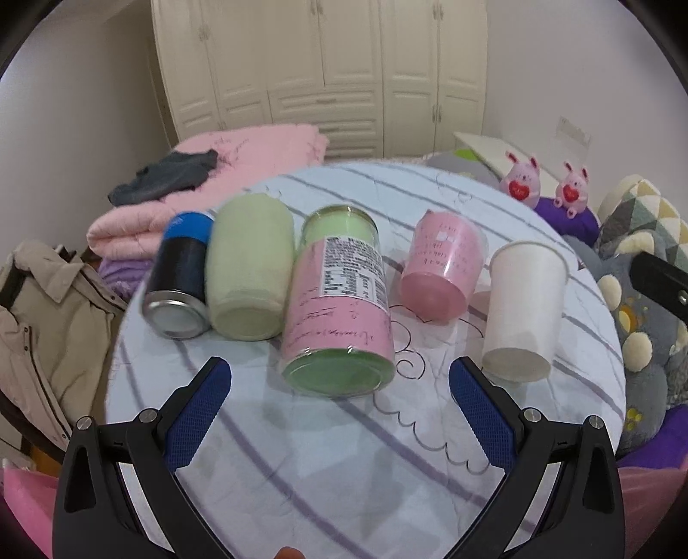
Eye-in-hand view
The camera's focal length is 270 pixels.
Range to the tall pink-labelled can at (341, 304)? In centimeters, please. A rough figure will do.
14
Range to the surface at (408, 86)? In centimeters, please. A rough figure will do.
142
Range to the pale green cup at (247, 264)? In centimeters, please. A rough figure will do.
18
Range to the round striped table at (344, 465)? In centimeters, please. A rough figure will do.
13
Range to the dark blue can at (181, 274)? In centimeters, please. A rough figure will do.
18
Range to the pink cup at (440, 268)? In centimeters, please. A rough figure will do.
17
